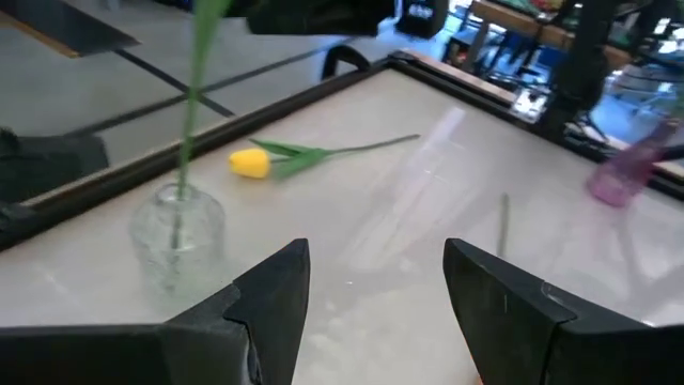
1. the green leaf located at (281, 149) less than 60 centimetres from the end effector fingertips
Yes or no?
yes
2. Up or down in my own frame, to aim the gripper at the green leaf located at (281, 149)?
down
